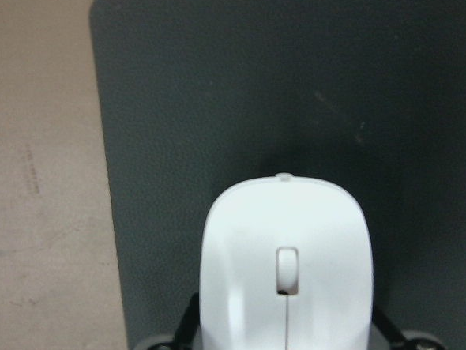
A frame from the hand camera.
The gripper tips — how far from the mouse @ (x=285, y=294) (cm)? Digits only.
4.3
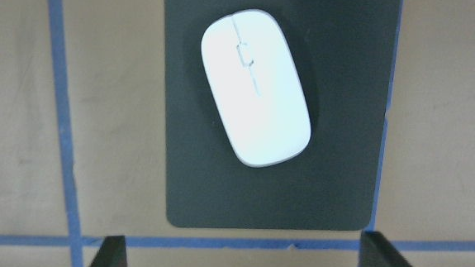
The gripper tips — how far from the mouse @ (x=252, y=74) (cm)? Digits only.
12.3
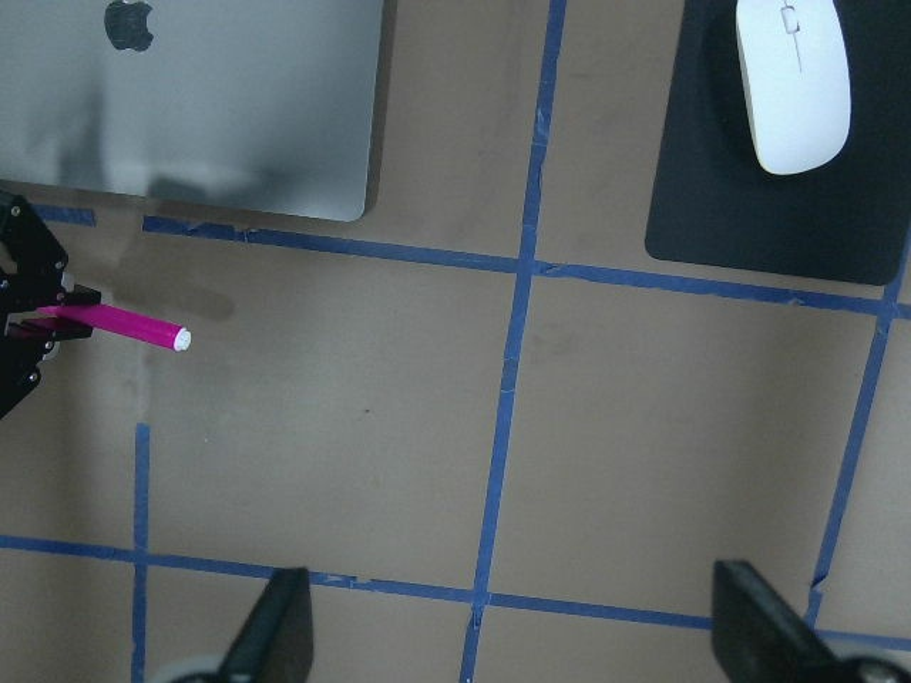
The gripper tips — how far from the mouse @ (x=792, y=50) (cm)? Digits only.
36.1
